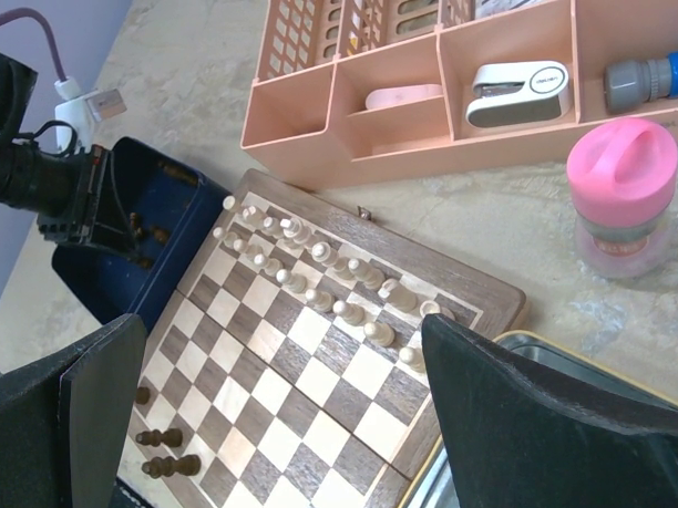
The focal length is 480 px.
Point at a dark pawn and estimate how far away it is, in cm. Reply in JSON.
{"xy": [152, 437], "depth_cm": 40.5}
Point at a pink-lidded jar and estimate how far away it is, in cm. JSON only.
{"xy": [622, 165], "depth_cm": 20.3}
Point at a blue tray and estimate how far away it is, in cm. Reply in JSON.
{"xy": [116, 288], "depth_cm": 57.9}
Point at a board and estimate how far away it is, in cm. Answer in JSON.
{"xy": [299, 406], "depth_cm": 37.1}
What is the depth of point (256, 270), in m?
0.44
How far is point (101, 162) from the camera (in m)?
0.47
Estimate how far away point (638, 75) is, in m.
0.30
